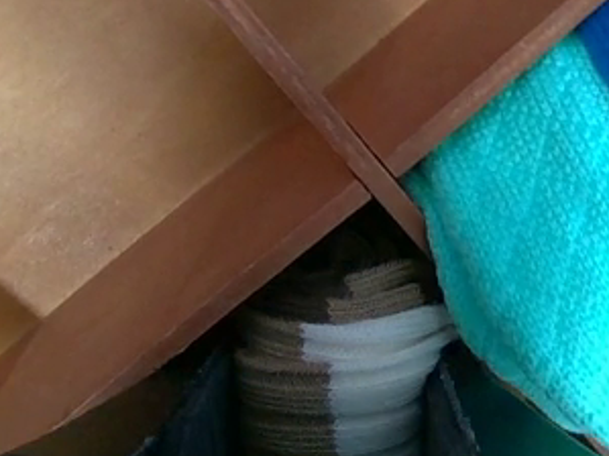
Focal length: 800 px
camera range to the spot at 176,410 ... 95 millimeters
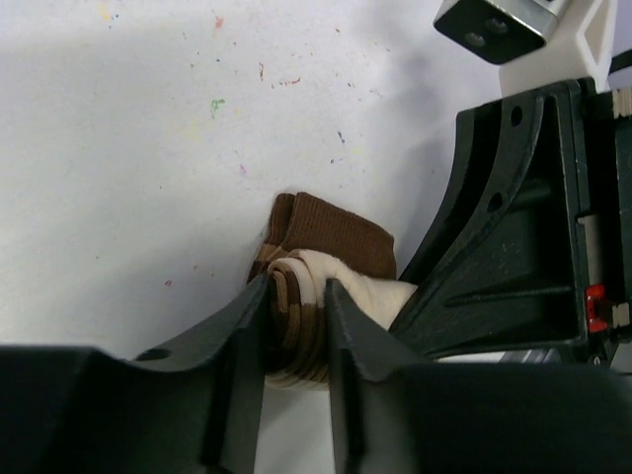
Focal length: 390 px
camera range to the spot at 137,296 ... 139 millimeters
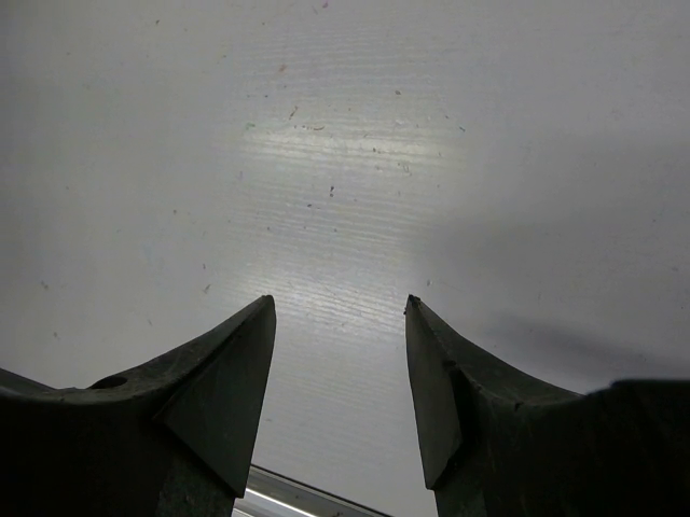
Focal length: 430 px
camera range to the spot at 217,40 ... 262 millimeters
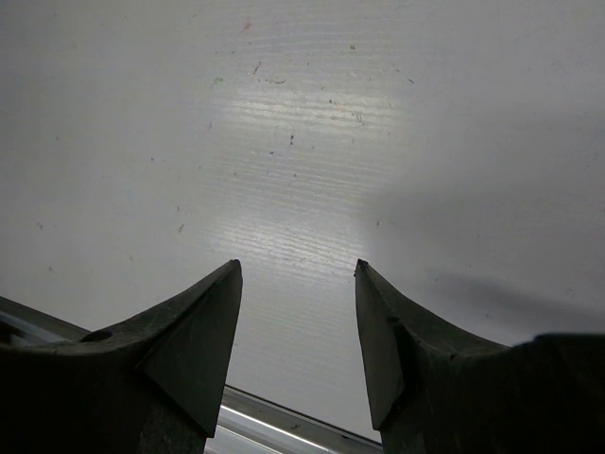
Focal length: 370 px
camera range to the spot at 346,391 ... 237 millimeters
